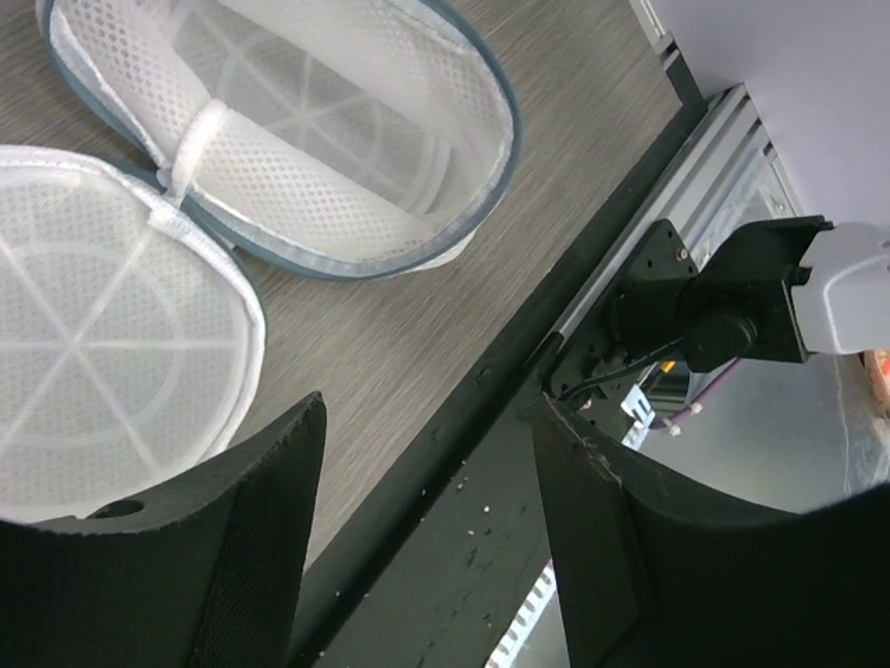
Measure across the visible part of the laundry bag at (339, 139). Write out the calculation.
Actual size ~ 16.7 cm
Opposite edges: (131, 139), (519, 139)
Size in pixels = 519 - 131 = 388 px
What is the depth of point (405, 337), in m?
0.34
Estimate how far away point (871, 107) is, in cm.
50.7
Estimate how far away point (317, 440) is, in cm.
13.6
